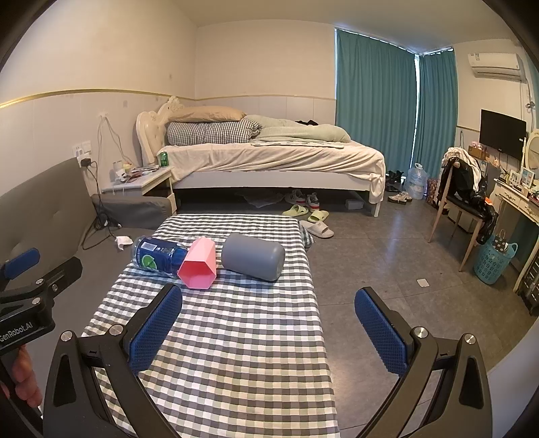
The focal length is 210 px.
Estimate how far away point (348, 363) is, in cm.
65.1
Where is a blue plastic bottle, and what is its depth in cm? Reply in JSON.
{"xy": [154, 254], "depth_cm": 34.2}
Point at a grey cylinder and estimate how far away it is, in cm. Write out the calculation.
Pixel: (255, 257)
Opposite edges: (248, 275), (257, 238)
Size in pixels = sqrt((257 - 248)^2 + (275 - 238)^2) = 38 px
Actual size ≈ 6.8 cm
Distance from the camera = focal length * actual size / size in pixels = 210 * 6.8 / 38 = 37.6 cm
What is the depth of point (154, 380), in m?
0.19
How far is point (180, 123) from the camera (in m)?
1.65
